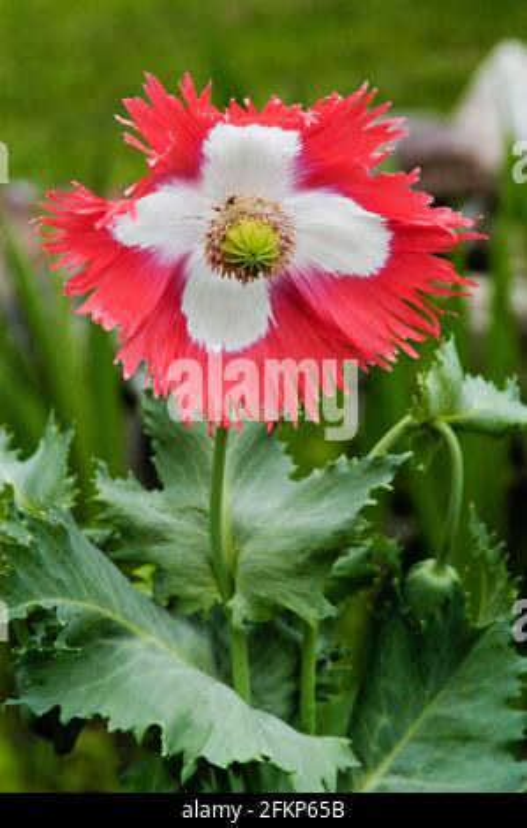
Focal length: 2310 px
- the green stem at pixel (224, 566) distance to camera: 22.9 inches
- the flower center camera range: 21.1 inches
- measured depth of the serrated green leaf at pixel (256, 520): 23.5 inches
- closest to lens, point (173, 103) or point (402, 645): point (173, 103)
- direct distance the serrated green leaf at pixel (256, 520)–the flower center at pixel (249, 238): 3.6 inches
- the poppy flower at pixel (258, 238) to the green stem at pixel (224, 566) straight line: 3.6 inches
